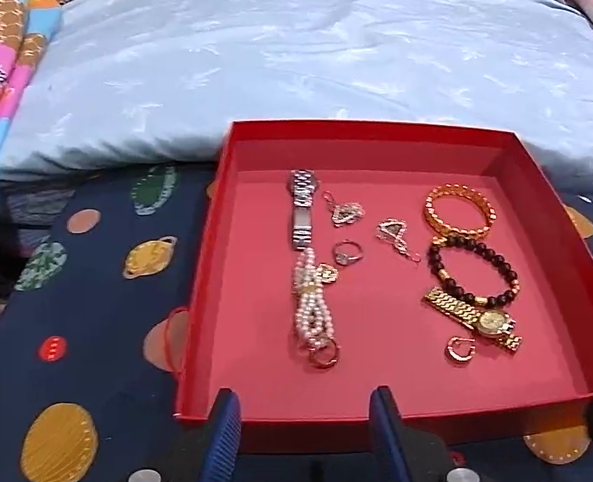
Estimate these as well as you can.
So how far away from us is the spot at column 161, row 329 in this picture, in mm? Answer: Around 251 mm
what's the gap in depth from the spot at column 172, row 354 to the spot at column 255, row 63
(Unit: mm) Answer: Around 197 mm
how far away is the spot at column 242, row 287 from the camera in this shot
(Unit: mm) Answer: Around 272 mm
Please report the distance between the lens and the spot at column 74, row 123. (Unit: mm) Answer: Around 359 mm
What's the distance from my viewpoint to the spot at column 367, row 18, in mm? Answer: Around 566 mm
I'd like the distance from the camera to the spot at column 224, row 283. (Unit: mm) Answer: Around 274 mm
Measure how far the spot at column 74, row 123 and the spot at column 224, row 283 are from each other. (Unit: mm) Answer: Around 232 mm
